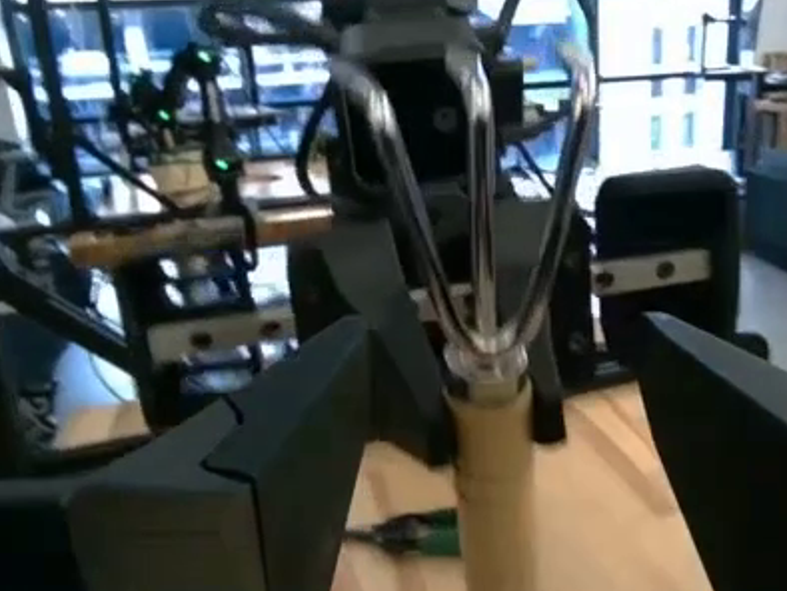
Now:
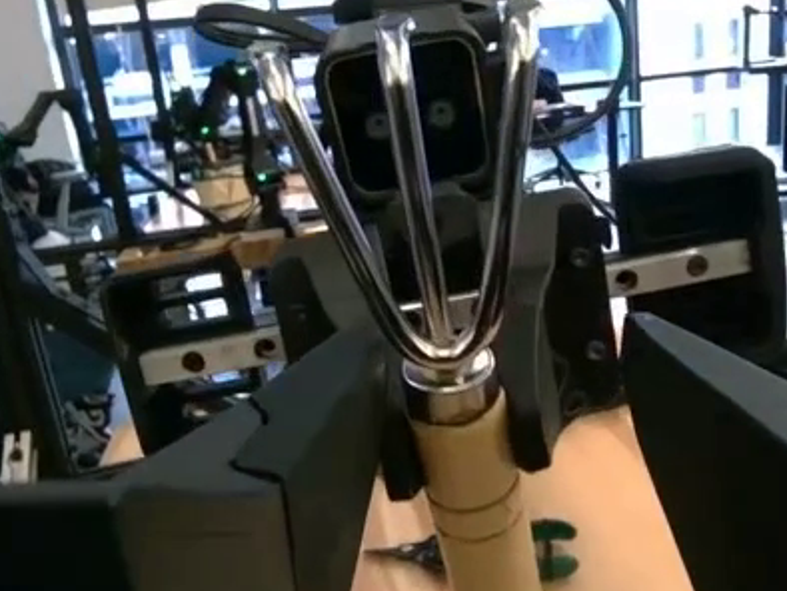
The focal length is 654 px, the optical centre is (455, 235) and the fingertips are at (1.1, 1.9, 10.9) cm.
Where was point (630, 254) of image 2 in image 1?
[605, 257]
